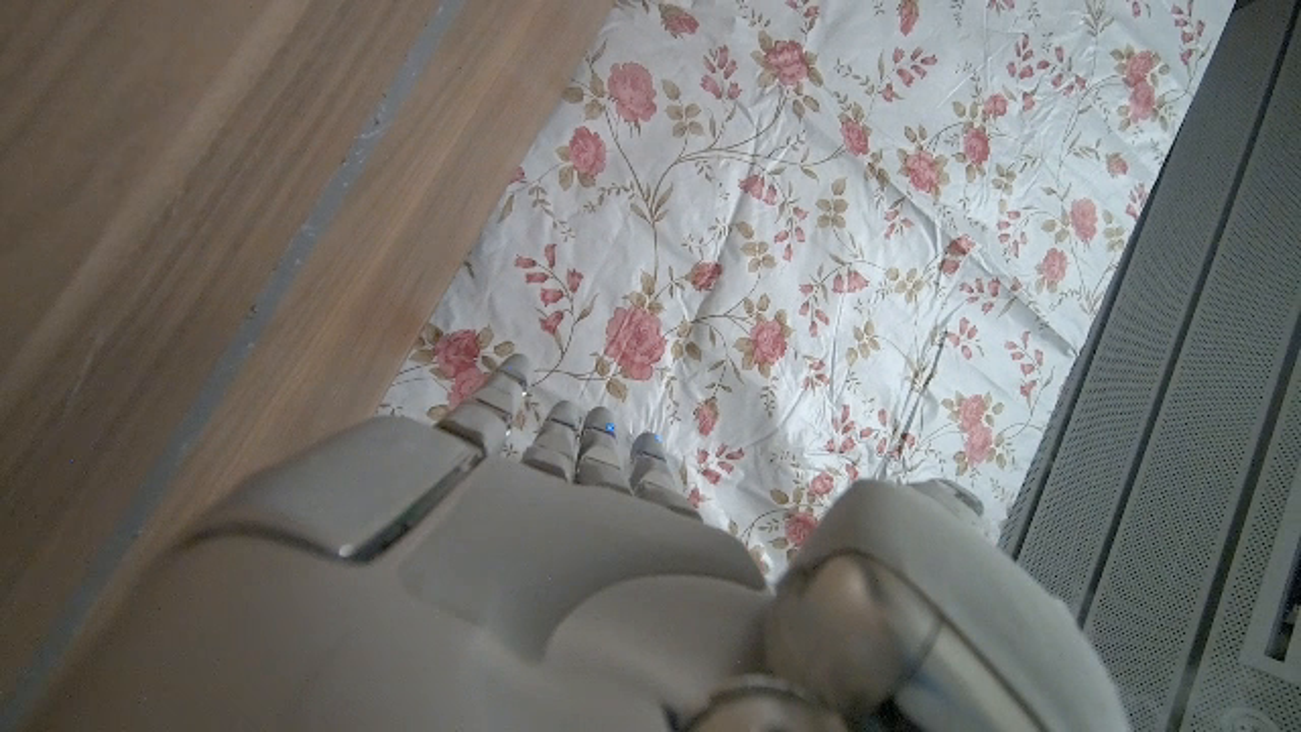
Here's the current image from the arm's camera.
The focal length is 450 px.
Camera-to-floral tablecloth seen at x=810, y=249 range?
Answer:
About 0.611 meters.
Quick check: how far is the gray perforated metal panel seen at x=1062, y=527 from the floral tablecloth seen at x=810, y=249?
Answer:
About 1.205 meters.
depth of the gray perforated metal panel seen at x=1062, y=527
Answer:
About 1.226 meters.
